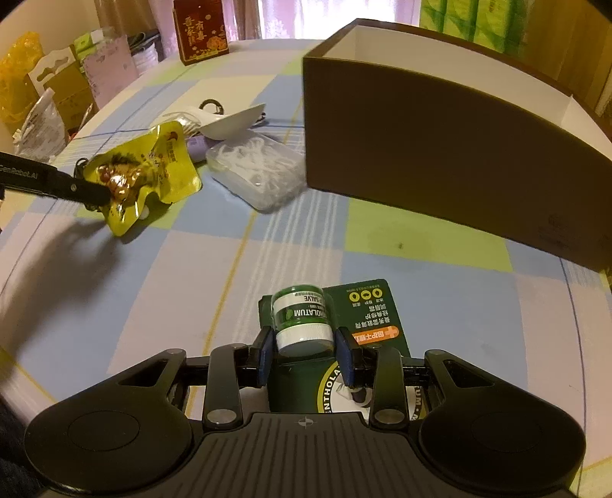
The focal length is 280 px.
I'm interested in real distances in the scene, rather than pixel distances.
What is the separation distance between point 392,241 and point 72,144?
0.52 meters

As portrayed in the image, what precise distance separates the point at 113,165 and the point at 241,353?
0.23 metres

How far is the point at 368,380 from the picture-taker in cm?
9.4

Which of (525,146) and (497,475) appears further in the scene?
(525,146)

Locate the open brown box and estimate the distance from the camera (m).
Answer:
(440, 153), 0.172 m

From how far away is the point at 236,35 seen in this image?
1119mm

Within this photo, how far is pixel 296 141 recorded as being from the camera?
288 mm

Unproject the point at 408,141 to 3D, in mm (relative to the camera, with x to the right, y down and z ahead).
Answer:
(71, -84, 174)

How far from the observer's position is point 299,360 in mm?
132

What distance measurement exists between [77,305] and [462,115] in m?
0.32

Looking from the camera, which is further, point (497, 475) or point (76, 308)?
point (76, 308)

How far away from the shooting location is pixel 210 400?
0.205 feet

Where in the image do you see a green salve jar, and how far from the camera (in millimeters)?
(301,322), 127 millimeters

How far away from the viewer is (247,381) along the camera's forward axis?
9.1cm

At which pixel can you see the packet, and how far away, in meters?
(141, 171), 0.210 meters

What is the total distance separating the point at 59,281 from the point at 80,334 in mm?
72

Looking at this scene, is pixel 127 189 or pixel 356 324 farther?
pixel 127 189

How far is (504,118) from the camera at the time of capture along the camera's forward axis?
0.13 meters

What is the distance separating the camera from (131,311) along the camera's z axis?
0.18 m

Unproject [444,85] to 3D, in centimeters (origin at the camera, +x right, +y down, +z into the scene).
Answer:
(8.4, -10.7, 13.2)
